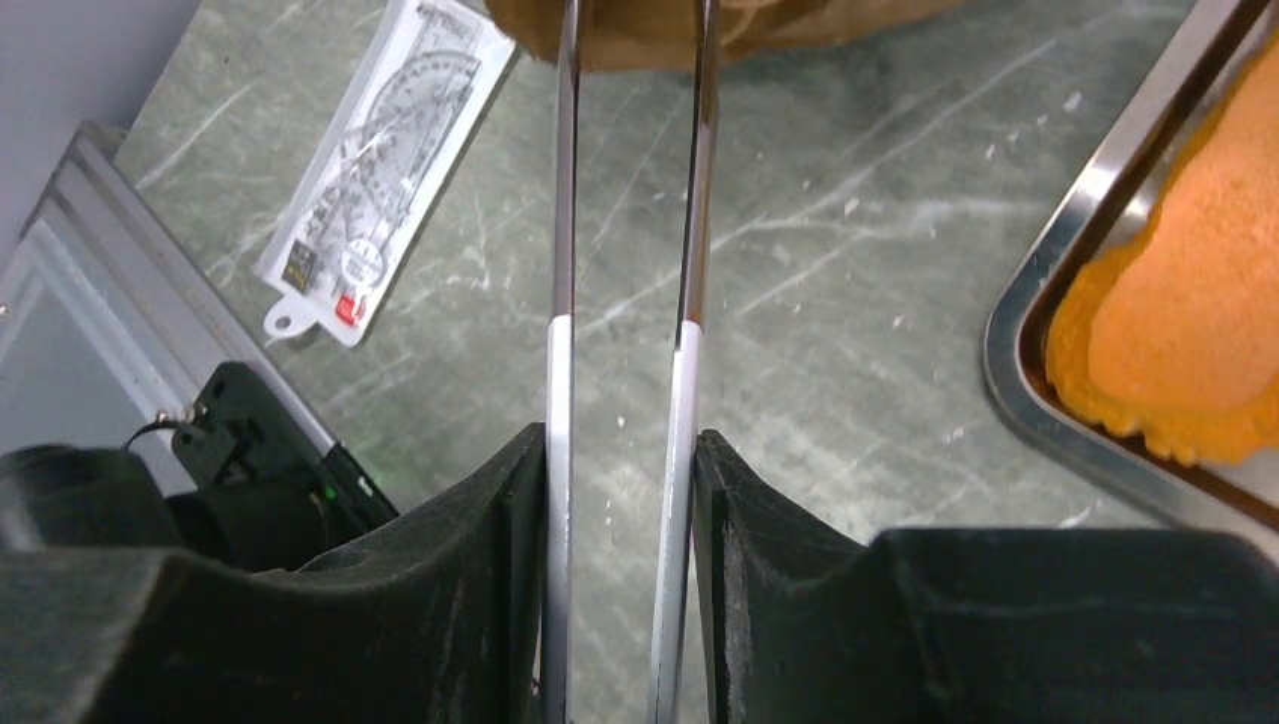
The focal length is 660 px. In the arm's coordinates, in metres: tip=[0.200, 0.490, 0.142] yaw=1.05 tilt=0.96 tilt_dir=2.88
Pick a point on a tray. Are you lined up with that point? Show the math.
Tray: at (1223, 498)
Spot straight below the gripper: (746, 417)
Offset right in the picture ~ 0.158 m
Offset up in the picture ~ -0.025 m
Picture right, in the arm's axes = (cos(yaw), sin(yaw)) = (cos(1.05), sin(1.05)) = (0.498, 0.867)
Picture up, in the arm's axes = (-sin(yaw), cos(yaw)) = (-0.867, 0.498)
Move = offset right * picture right + offset up * picture up = 0.158 * (0.498, 0.867) + (-0.025) * (-0.867, 0.498) = (0.100, 0.125) m
Goal = tip + move = (0.200, 0.490) + (0.100, 0.125) = (0.300, 0.615) m
Length of the move = sqrt(0.100**2 + 0.125**2) = 0.160 m
Lined up (within 0.02 m)? 0.160 >= 0.02, so no
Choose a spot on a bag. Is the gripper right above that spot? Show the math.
Bag: at (637, 30)
Spot straight below the gripper: (746, 417)
Offset right in the picture ~ -0.018 m
Offset up in the picture ~ 0.128 m
Picture right, in the arm's axes = (cos(yaw), sin(yaw)) = (cos(1.05), sin(1.05)) = (0.498, 0.867)
Picture up, in the arm's axes = (-sin(yaw), cos(yaw)) = (-0.867, 0.498)
Move = offset right * picture right + offset up * picture up = -0.018 * (0.498, 0.867) + 0.128 * (-0.867, 0.498) = (-0.120, 0.048) m
Goal = tip + move = (0.200, 0.490) + (-0.120, 0.048) = (0.080, 0.538) m
Length of the move = sqrt((-0.120)**2 + 0.048**2) = 0.129 m
Lined up (within 0.02 m)? 0.129 >= 0.02, so no
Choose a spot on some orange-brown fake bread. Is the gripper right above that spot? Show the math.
Orange-brown fake bread: at (1165, 323)
Spot straight below the gripper: (746, 417)
Offset right in the picture ~ 0.136 m
Offset up in the picture ~ 0.031 m
Picture right, in the arm's axes = (cos(yaw), sin(yaw)) = (cos(1.05), sin(1.05)) = (0.498, 0.867)
Picture up, in the arm's axes = (-sin(yaw), cos(yaw)) = (-0.867, 0.498)
Move = offset right * picture right + offset up * picture up = 0.136 * (0.498, 0.867) + 0.031 * (-0.867, 0.498) = (0.041, 0.133) m
Goal = tip + move = (0.200, 0.490) + (0.041, 0.133) = (0.241, 0.623) m
Length of the move = sqrt(0.041**2 + 0.133**2) = 0.139 m
Lined up (within 0.02 m)? 0.139 >= 0.02, so no
